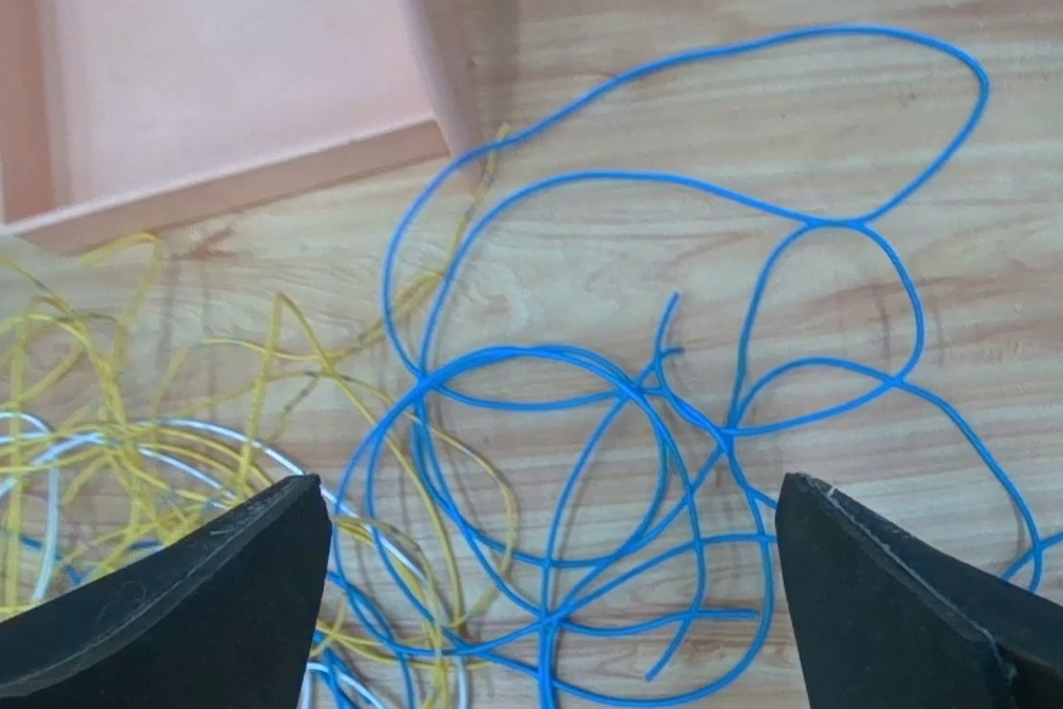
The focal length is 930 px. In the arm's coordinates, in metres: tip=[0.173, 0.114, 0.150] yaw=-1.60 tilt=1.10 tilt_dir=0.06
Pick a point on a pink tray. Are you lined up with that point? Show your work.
Pink tray: at (224, 60)
Spot straight below the gripper: (634, 548)
Gap right in the picture ≈ -0.148 m
Gap up in the picture ≈ 0.182 m
Picture right, in the arm's axes = (cos(yaw), sin(yaw)) = (cos(-1.60), sin(-1.60)) = (-0.029, -1.000)
Picture up, in the arm's axes = (-sin(yaw), cos(yaw)) = (1.000, -0.029)
Move = gap right · picture right + gap up · picture up = -0.148 · (-0.029, -1.000) + 0.182 · (1.000, -0.029) = (0.186, 0.143) m
Target = tip + move = (0.173, 0.114) + (0.186, 0.143) = (0.359, 0.257) m
Length of the move = √(0.186² + 0.143²) = 0.235 m
Lined up (within 0.02 m)? 0.235 ≥ 0.02, so no
